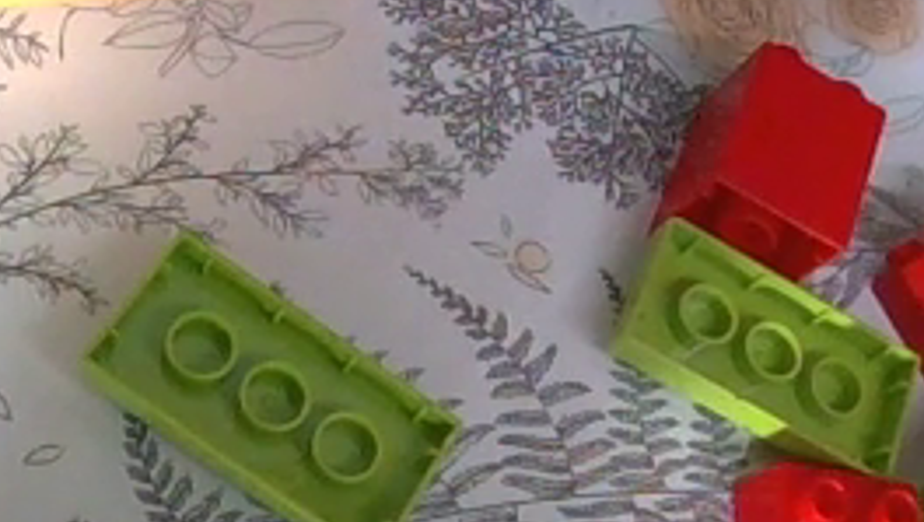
### Tell me: right or left, which way does the green brick near (x=211, y=355) have to move to be centred across the width of the photo? Answer in JSON.
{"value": "right"}

### Would the green brick near (x=211, y=355) be too wide for fingers opened to 6 cm? Answer in JSON.
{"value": false}

